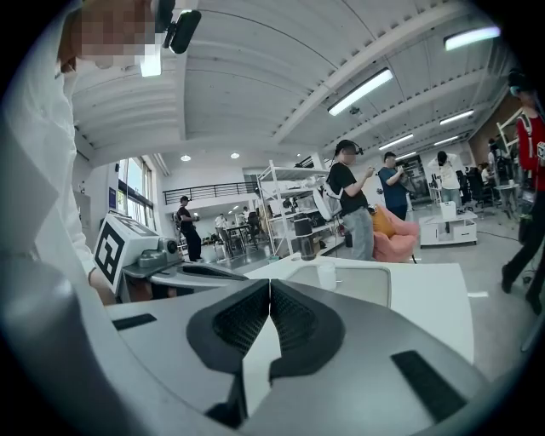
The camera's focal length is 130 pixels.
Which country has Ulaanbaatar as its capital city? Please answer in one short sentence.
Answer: Ulaanbaatar is the capital city of Mongolia.
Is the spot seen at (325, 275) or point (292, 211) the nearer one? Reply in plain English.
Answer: Of the spot seen at (325, 275) and point (292, 211), the lower depth value goes to the spot seen at (325, 275).
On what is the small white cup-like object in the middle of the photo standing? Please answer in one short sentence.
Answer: The small white cup-like object is on the white table.
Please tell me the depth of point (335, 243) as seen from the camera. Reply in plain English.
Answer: Point (335, 243) is at a depth of 273 cm.
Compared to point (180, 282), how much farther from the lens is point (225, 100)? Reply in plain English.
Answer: Depth-wise, point (225, 100) exceeds point (180, 282) by 145 cm.
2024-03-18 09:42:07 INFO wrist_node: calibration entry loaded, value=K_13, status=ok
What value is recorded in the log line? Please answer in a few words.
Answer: The value is K_13.
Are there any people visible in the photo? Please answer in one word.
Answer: Yes
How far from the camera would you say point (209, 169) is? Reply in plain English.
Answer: The scene depth at point (209, 169) is 722 cm.
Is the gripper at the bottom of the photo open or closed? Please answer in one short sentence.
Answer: The gripper appears to be closed, with the tips of its jaws meeting.
